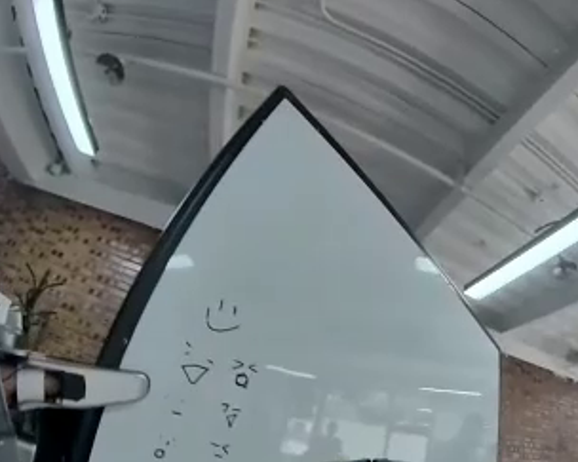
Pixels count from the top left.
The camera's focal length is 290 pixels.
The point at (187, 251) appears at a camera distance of 30.9 cm.
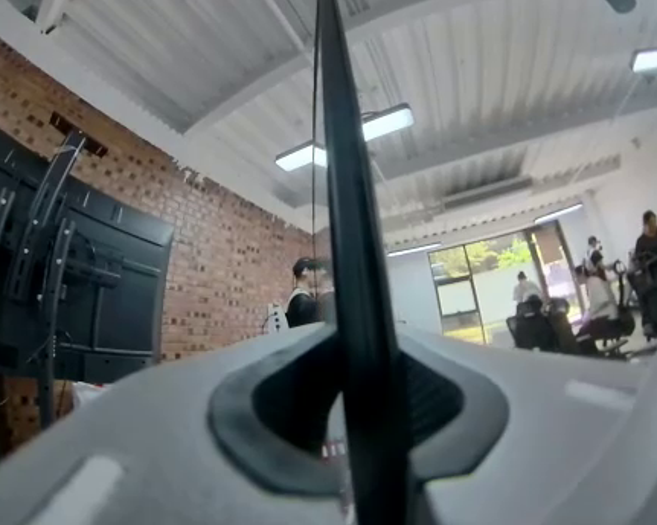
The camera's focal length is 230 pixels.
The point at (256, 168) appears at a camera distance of 206.1 cm.
